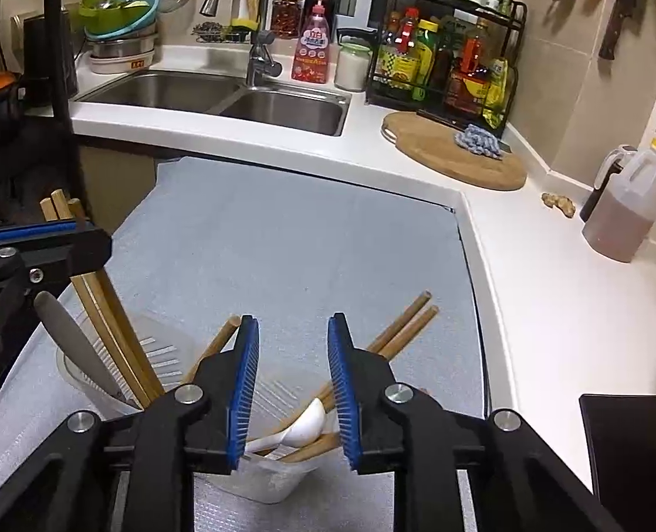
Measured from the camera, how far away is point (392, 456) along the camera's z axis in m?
0.070

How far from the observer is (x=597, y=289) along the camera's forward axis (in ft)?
1.499

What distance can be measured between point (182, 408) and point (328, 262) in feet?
1.306

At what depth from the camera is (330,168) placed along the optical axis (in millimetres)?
602

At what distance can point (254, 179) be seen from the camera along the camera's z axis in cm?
58.5

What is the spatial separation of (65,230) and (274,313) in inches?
11.47

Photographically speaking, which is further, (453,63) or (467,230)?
(453,63)

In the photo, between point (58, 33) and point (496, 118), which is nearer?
point (58, 33)

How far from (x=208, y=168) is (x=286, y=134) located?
0.526 feet

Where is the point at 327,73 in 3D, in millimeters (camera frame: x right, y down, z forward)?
(8, -573, 967)

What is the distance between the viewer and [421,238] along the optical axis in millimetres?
536

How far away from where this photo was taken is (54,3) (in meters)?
0.382

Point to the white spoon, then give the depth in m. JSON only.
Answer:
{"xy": [303, 428], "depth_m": 0.136}

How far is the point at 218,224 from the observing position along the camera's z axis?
48.7cm

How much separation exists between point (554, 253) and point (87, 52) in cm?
133.8

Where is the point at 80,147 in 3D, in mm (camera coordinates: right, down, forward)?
(-548, -260, 632)

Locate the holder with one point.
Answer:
[267,476]

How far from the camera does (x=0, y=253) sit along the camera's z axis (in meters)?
0.080

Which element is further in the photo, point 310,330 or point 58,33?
point 58,33
